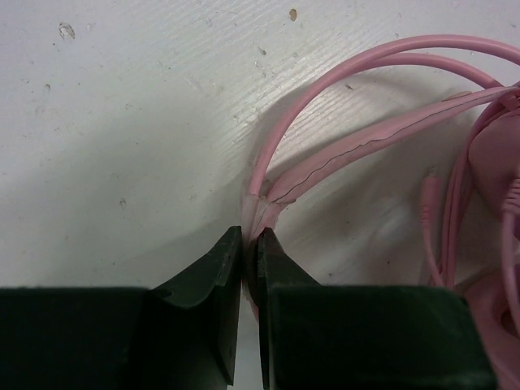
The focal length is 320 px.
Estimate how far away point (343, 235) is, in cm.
18.1
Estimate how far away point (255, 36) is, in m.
0.156
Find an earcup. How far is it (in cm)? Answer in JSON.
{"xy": [496, 148], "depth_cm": 15.0}
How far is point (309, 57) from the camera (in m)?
0.162
